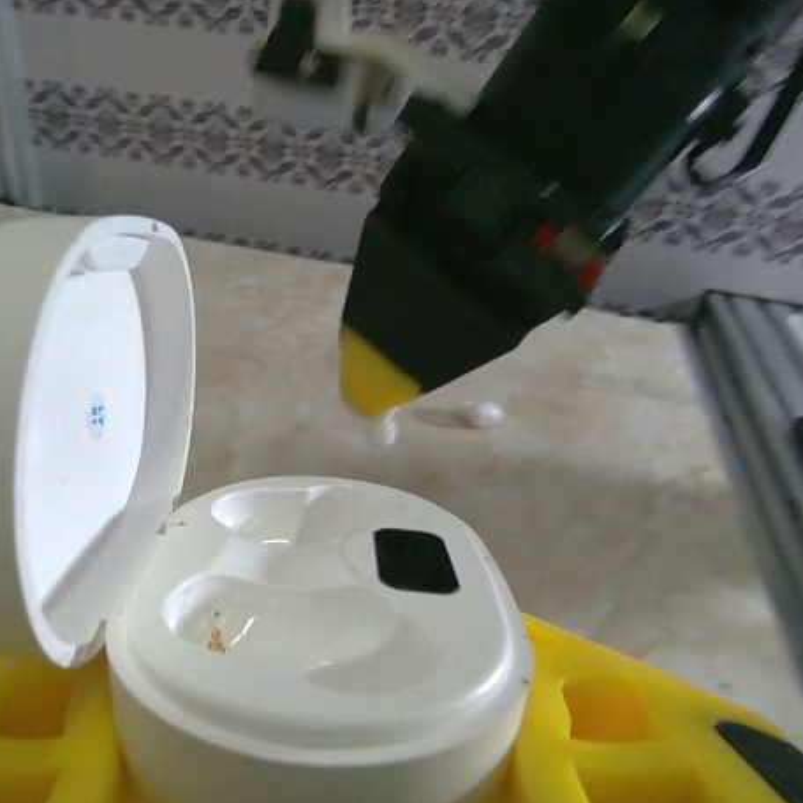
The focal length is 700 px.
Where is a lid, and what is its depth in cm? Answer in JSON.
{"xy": [51, 435], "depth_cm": 6.9}
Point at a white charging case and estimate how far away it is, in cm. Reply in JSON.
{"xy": [314, 638], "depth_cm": 6.3}
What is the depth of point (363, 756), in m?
0.05
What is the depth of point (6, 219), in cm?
67.0
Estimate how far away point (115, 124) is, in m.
0.72
